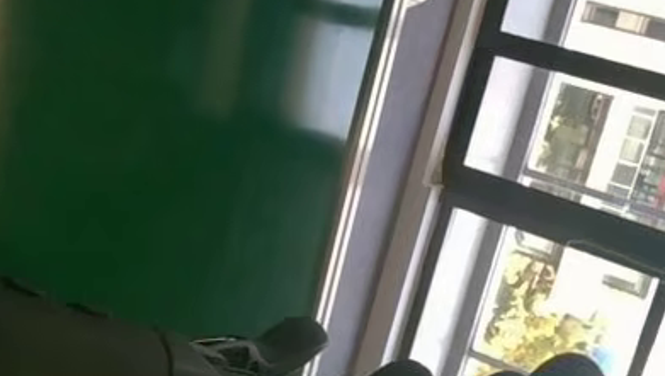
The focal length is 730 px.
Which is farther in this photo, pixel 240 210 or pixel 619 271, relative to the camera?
pixel 619 271

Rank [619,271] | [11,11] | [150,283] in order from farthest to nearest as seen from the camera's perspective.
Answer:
[619,271] → [150,283] → [11,11]

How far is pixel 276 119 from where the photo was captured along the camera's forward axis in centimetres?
69.1

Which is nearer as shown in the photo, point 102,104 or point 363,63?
point 102,104

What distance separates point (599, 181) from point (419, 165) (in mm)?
689

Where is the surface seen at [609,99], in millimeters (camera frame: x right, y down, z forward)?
(1055, -336, 2691)

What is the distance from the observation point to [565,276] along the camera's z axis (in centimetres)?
274.7

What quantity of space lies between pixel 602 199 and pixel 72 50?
2.511 m

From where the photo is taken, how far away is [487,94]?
9.445 ft

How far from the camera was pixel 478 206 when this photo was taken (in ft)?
9.183

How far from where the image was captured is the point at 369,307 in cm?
272.2

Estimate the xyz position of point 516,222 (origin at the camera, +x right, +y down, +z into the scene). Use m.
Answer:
(0.704, 0.130, 2.741)

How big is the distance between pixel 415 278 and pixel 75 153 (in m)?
2.366

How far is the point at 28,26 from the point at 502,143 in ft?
8.443

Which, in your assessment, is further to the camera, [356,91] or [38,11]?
[356,91]

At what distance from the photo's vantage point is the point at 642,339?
8.452 ft

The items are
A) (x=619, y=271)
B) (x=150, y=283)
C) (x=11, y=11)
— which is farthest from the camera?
(x=619, y=271)

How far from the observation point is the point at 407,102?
254.9 cm

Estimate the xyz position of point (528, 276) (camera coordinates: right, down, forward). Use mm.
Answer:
(773, 348, 2819)

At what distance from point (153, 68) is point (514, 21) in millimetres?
2526

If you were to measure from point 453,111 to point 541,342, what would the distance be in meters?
0.962

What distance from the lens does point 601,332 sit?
2666mm

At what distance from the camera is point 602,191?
105.72 inches
